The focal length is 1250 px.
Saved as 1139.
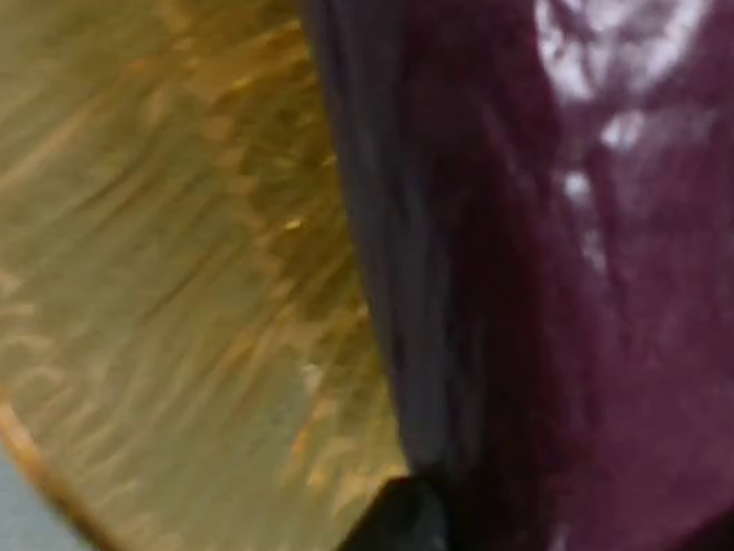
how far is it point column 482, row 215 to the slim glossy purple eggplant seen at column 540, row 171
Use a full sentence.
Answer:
A string stretched from point column 482, row 215 to the slim glossy purple eggplant seen at column 540, row 171 would measure 0.006m.
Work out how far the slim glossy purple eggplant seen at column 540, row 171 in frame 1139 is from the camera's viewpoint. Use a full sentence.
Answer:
From where the picture was taken, the slim glossy purple eggplant seen at column 540, row 171 in frame 1139 is about 0.088m away.
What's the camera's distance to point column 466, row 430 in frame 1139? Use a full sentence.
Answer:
The distance between the lens and point column 466, row 430 in frame 1139 is 0.098m.
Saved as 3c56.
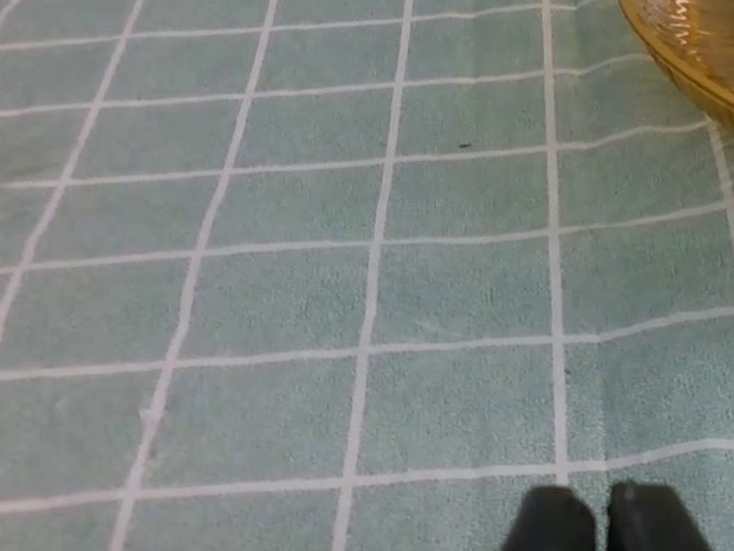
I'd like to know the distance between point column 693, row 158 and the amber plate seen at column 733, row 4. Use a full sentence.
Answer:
Taking depth into account, point column 693, row 158 and the amber plate seen at column 733, row 4 are 0.076m apart.
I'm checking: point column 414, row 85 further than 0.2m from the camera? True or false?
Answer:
True.
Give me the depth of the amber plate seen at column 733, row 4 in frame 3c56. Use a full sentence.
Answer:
By my estimate, the amber plate seen at column 733, row 4 in frame 3c56 is 0.384m from the camera.
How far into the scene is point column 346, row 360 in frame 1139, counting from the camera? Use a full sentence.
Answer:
Point column 346, row 360 in frame 1139 sits 0.190m from the camera.
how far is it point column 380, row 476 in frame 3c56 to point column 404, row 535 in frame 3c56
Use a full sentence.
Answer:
Point column 380, row 476 in frame 3c56 and point column 404, row 535 in frame 3c56 are 0.017m apart.
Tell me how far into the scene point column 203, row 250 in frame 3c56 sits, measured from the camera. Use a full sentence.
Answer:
Point column 203, row 250 in frame 3c56 has a depth from the camera of 0.346m.
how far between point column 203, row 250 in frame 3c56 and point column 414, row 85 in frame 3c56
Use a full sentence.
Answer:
The 3D distance between point column 203, row 250 in frame 3c56 and point column 414, row 85 in frame 3c56 comes to 0.089m.
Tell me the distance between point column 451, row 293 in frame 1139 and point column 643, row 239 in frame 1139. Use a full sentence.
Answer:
Measured in 3D, the distance from point column 451, row 293 in frame 1139 to point column 643, row 239 in frame 1139 is 0.015m.
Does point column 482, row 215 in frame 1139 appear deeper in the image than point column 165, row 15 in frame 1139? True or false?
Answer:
False.
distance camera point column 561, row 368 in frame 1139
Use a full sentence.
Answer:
Looking through the camera, point column 561, row 368 in frame 1139 is about 0.092m away.
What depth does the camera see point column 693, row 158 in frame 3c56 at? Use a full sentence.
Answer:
The photo places point column 693, row 158 in frame 3c56 at a depth of 0.337m.
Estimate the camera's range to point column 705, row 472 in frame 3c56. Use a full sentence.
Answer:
Seen from the camera, point column 705, row 472 in frame 3c56 lies at a depth of 0.260m.
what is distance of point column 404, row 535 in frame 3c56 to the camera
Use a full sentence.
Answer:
From where the picture was taken, point column 404, row 535 in frame 3c56 is about 0.264m away.
